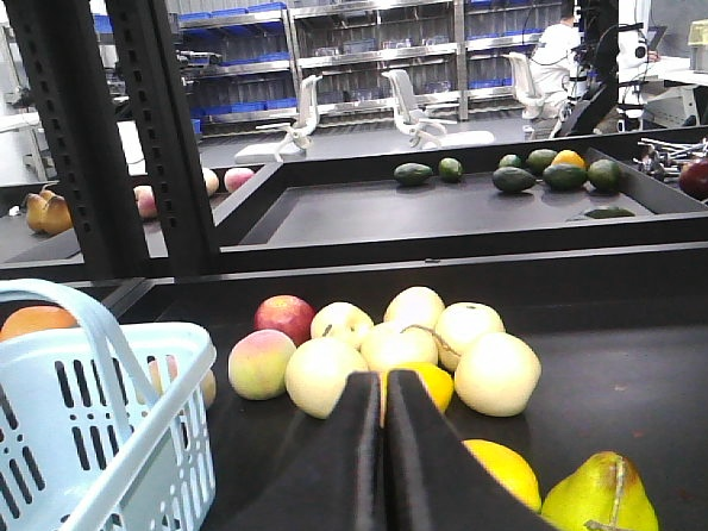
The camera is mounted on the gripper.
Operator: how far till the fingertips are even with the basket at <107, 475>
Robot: Roughly 16.0 cm.
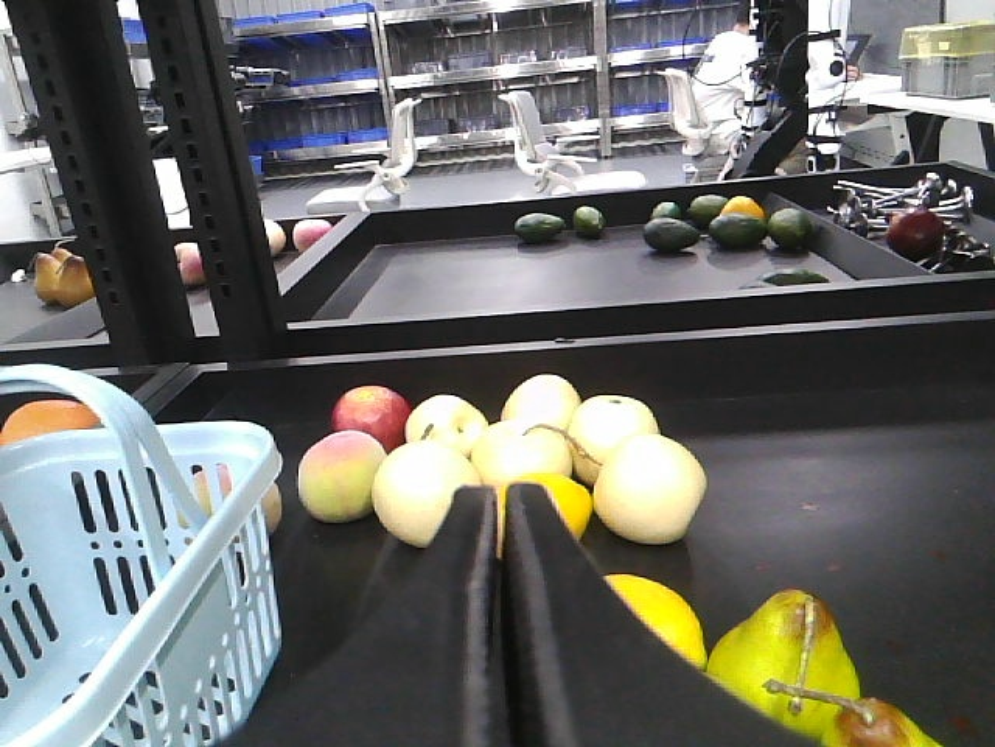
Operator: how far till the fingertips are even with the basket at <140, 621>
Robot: Roughly 15.9 cm.
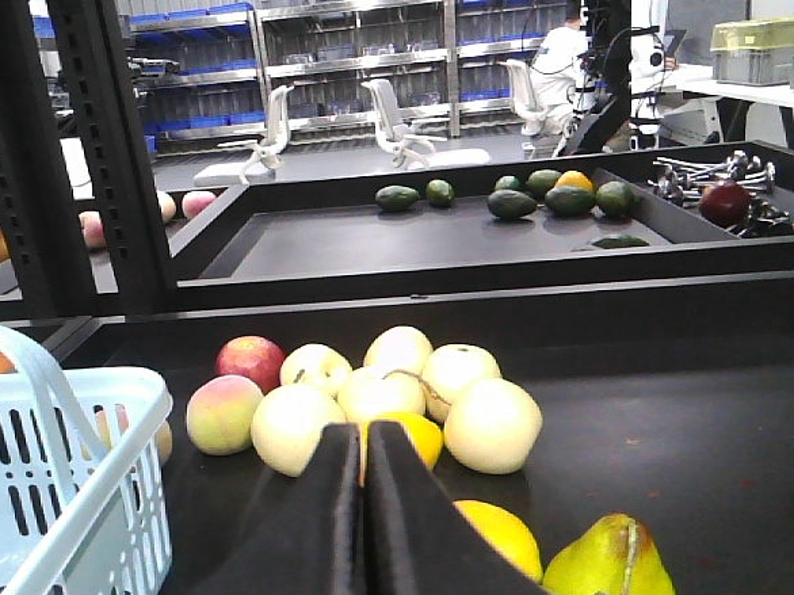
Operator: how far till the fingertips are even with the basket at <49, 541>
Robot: Roughly 15.9 cm.
